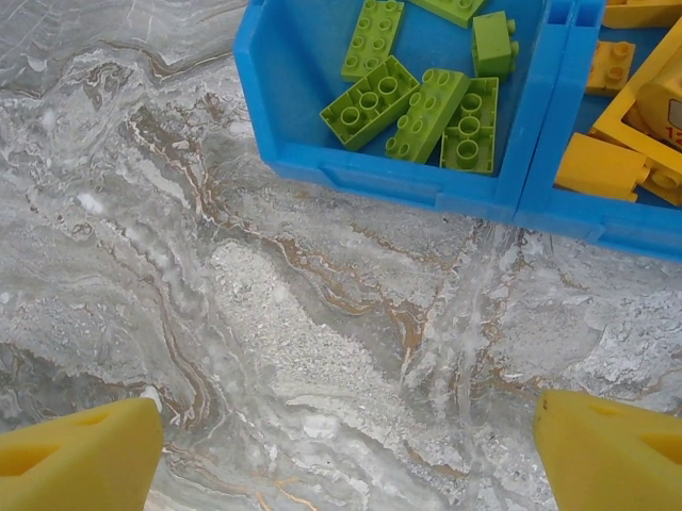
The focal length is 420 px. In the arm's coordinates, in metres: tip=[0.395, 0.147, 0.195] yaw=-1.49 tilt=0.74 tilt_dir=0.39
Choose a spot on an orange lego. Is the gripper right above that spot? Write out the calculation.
Orange lego: at (610, 73)
Where the gripper would land: (423, 382)
Gap right in the image: about 0.128 m
Gap up in the image: about 0.180 m
Image right, in the arm's axes = (cos(yaw), sin(yaw)) = (cos(-1.49), sin(-1.49)) = (0.081, -0.997)
Image up, in the arm's axes = (-sin(yaw), cos(yaw)) = (0.997, 0.081)
Move = gap right * image right + gap up * image up = 0.128 * (0.081, -0.997) + 0.180 * (0.997, 0.081) = (0.190, -0.113) m
Target = tip + move = (0.395, 0.147) + (0.190, -0.113) = (0.585, 0.034) m
Distance to move = sqrt(0.190^2 + (-0.113)^2) = 0.221 m
Lined up (within 0.02 m)? 0.221 >= 0.02, so no
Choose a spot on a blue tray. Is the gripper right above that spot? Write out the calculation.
Blue tray: at (292, 42)
Where the gripper would land: (423, 382)
Gap right in the image: about -0.054 m
Gap up in the image: about 0.193 m
Image right, in the arm's axes = (cos(yaw), sin(yaw)) = (cos(-1.49), sin(-1.49)) = (0.081, -0.997)
Image up, in the arm's axes = (-sin(yaw), cos(yaw)) = (0.997, 0.081)
Move = gap right * image right + gap up * image up = -0.054 * (0.081, -0.997) + 0.193 * (0.997, 0.081) = (0.188, 0.069) m
Target = tip + move = (0.395, 0.147) + (0.188, 0.069) = (0.583, 0.216) m
Distance to move = sqrt(0.188^2 + 0.069^2) = 0.200 m
Lined up (within 0.02 m)? 0.200 >= 0.02, so no
